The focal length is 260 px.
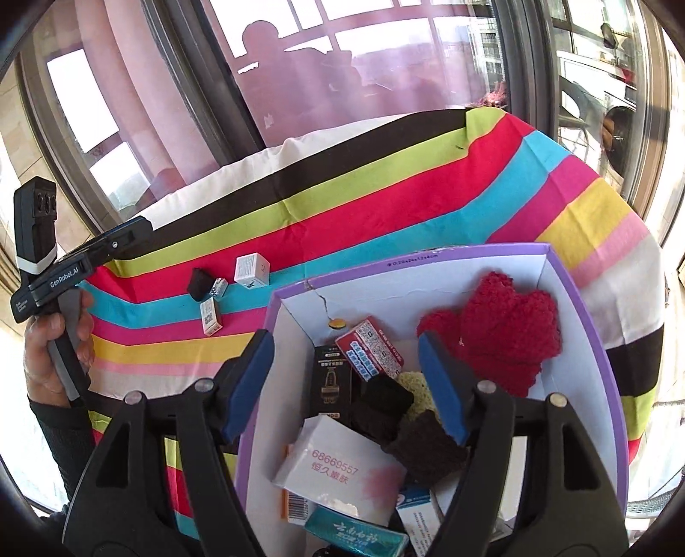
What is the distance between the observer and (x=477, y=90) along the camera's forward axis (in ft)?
1.307

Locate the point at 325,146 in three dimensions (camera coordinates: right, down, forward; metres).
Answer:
(-0.031, -0.168, 0.339)

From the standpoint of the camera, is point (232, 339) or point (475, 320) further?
point (232, 339)

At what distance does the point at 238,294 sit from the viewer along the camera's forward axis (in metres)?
0.404

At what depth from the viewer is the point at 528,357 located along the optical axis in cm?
17.0

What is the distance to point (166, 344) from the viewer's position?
37.5 centimetres

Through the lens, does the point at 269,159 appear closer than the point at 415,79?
Yes

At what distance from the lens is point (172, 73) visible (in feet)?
0.865

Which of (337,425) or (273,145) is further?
(273,145)

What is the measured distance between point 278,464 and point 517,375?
207 millimetres

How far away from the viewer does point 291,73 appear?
1.213 feet

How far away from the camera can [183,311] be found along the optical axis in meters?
0.422

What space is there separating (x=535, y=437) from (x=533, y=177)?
0.251 metres

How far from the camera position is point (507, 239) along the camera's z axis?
0.812 ft

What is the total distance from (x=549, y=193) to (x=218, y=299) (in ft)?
1.591

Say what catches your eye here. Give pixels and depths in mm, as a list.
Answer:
- red packet (370, 349): 214 mm
- tiny printed box (218, 288): 415 mm
- white cube box (251, 269): 376 mm
- QR-code box (210, 316): 369 mm
- black carton (330, 377): 227 mm
- tissue pack (338, 467): 143 mm

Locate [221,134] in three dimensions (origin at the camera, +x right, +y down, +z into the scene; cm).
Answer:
(-20.9, -22.2, 36.3)

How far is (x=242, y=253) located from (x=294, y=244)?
0.100 metres
